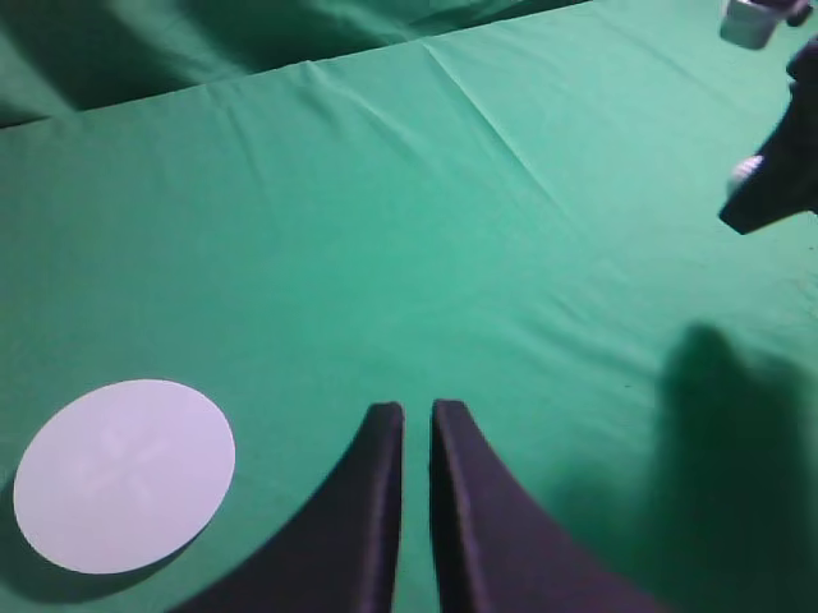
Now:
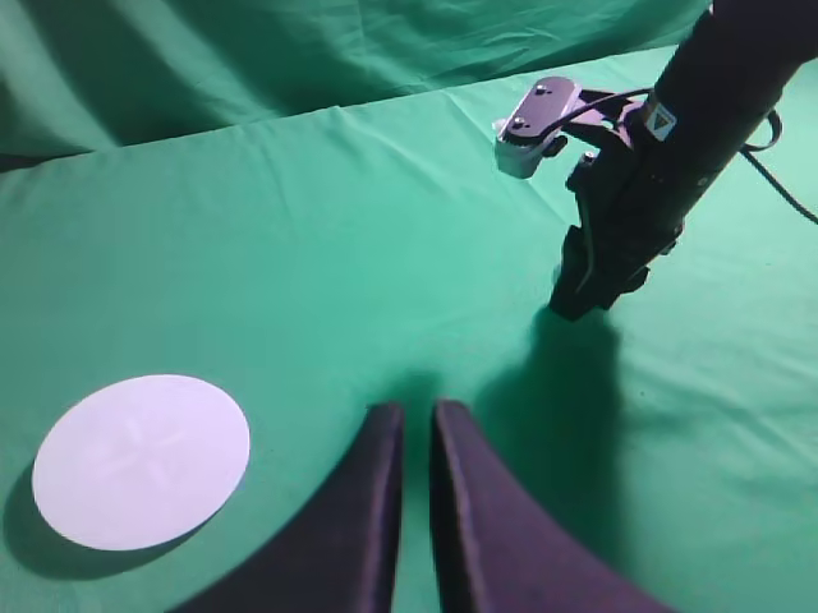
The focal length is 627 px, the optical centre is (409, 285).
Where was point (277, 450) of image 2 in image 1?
[264, 457]
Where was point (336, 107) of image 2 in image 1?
[307, 62]
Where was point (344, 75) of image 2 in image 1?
[314, 26]
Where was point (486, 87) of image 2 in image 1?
[466, 36]
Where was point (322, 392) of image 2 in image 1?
[307, 392]
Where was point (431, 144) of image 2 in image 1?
[410, 106]
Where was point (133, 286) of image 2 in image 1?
[102, 277]
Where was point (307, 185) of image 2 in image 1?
[280, 156]
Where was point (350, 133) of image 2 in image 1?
[323, 92]
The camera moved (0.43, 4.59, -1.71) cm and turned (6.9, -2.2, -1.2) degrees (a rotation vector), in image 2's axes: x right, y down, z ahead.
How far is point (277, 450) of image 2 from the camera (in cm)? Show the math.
Same point in image 1: (264, 457)
Lens distortion: small
Corrected for the turn = (264, 457) rotated by (-6.9, 2.2, 1.2) degrees = (279, 537)
Shift in y = 537 - 450 = 87 px
Pixels from centre = 537 - 285 = 252 px
Depth = (focal length * move down - pixels from centre * move ahead) / shift = (627 * 4.59 - 252 * (-1.71)) / 87 = (2877.93 - (-430.92)) / 87 = 3308.85 / 87 = 38.0 cm
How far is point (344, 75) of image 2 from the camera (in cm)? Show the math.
Same point in image 1: (314, 26)
Lens distortion: small
Corrected for the turn = (314, 26) rotated by (-6.9, 2.2, 1.2) degrees = (346, 110)
Shift in y = 110 - 75 = 35 px
Pixels from centre = 110 - 285 = -175 px
Depth = (focal length * move down - pixels from centre * move ahead) / shift = (627 * 4.59 - (-175) * (-1.71)) / 35 = (2877.93 - 299.25) / 35 = 2578.68 / 35 = 73.7 cm
